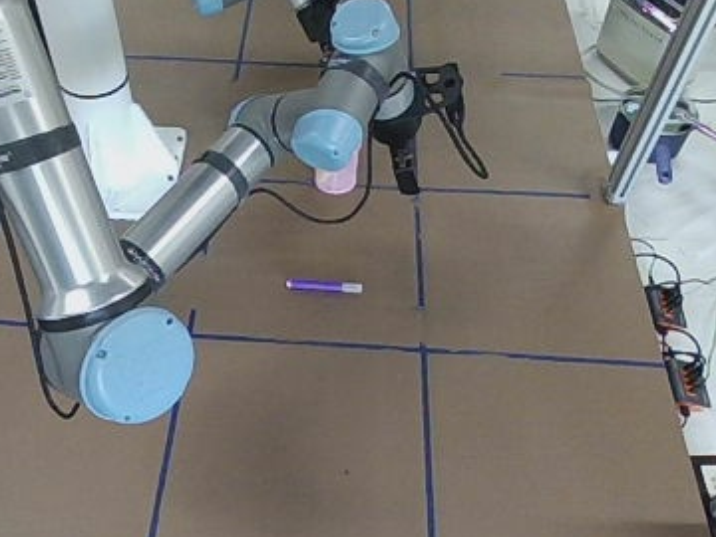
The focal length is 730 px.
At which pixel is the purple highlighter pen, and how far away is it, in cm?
(307, 285), 131.4 cm
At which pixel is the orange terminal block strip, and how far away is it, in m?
(687, 374), 1.289 m
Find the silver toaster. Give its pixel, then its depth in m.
(639, 16), 1.739 m
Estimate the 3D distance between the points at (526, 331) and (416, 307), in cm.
19.0
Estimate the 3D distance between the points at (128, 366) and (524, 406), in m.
0.725
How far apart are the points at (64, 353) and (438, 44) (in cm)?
142.8
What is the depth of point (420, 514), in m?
1.068
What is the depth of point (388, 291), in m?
1.313
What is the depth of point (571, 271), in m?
1.344
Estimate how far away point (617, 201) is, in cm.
142.5
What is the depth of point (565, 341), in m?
1.253
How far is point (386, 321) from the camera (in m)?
1.272
